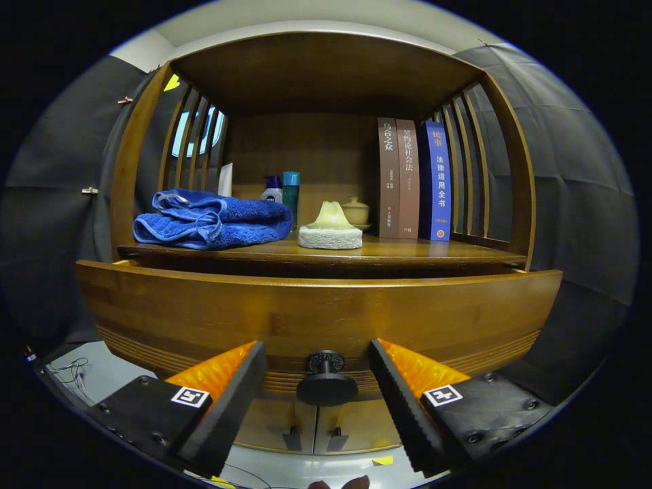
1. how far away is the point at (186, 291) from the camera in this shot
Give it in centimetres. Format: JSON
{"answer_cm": 13.7}
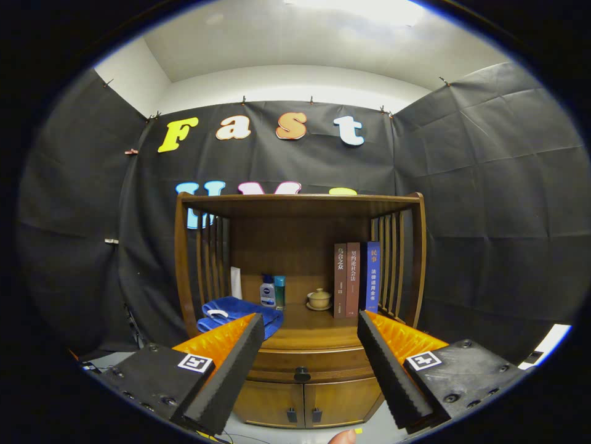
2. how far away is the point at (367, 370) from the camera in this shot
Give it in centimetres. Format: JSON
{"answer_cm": 35.1}
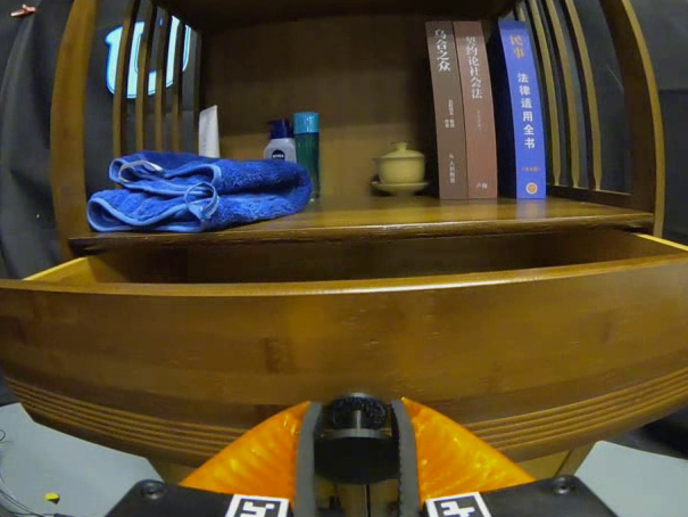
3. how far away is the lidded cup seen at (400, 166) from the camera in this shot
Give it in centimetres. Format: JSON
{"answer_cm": 50.4}
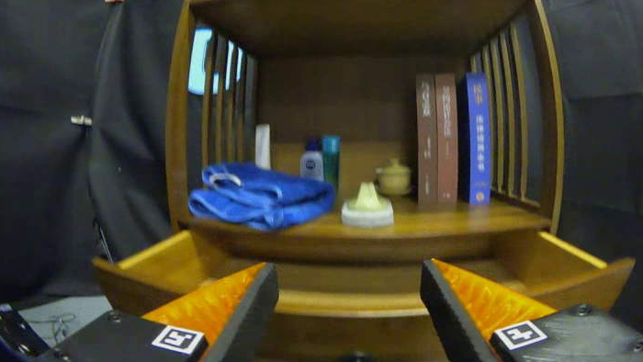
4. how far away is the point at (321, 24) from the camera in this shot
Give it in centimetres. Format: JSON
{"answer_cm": 48.5}
